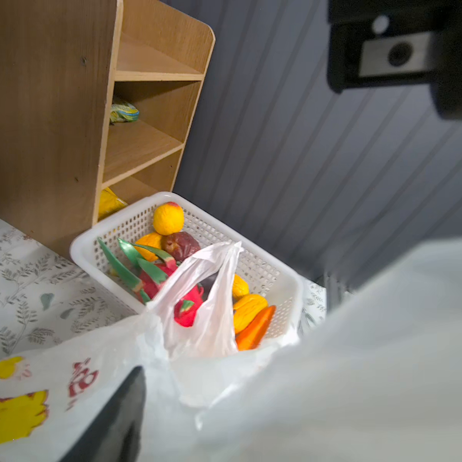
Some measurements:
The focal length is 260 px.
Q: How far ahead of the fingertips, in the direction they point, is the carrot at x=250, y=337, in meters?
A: 0.256m
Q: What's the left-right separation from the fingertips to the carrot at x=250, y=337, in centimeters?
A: 6.3cm right
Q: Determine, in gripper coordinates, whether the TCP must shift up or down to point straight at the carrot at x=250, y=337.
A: down
